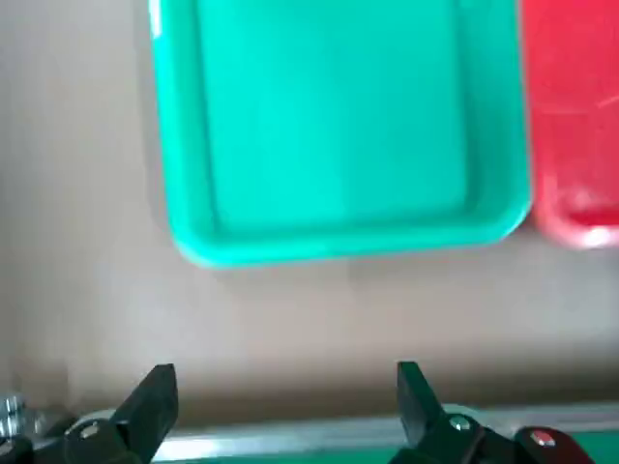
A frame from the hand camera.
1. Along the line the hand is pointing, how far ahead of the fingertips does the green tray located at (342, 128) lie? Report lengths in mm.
161 mm
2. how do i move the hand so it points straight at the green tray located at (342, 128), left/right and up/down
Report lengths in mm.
Right: 34 mm and up: 122 mm
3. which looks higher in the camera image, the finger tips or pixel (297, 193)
Pixel (297, 193)
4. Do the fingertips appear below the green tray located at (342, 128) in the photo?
Yes
